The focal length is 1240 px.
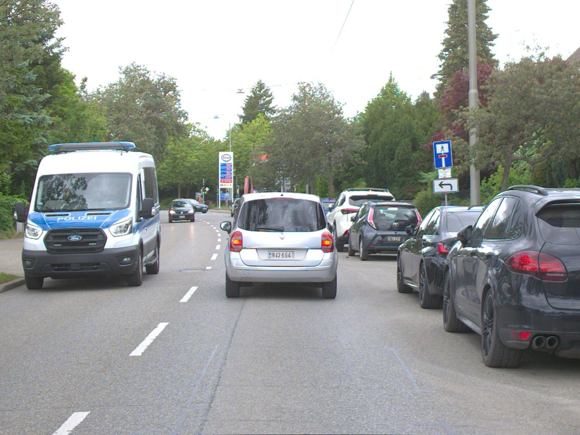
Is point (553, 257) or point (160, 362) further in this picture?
point (160, 362)

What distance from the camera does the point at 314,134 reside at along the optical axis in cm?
6671

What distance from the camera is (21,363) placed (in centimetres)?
1182

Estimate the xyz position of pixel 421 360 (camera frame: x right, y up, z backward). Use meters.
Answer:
(1.23, -1.33, -11.61)

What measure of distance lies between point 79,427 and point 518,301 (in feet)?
13.3

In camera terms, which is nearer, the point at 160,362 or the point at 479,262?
the point at 160,362

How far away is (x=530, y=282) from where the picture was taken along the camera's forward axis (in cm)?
1061

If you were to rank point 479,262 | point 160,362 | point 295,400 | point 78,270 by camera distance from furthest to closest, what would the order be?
point 78,270, point 479,262, point 160,362, point 295,400

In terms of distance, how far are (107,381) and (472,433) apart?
3.43 metres

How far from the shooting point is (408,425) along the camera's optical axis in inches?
327

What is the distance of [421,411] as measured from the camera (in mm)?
8900

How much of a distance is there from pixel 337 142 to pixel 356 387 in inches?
2253

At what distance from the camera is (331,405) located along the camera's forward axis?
9039 millimetres

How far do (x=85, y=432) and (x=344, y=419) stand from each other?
1.74 meters

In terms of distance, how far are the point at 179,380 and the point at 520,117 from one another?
21969mm

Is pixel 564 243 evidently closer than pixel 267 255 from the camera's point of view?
Yes

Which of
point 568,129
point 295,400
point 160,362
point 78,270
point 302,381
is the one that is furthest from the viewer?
point 568,129

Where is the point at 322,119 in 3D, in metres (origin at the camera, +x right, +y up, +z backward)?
(1.74, 5.25, -66.55)

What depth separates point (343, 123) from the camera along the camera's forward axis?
6653cm

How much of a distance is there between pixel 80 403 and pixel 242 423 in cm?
157

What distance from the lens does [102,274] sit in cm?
2136

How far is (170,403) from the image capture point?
921 centimetres

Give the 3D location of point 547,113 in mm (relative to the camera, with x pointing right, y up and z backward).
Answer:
(6394, 2574, -30807)
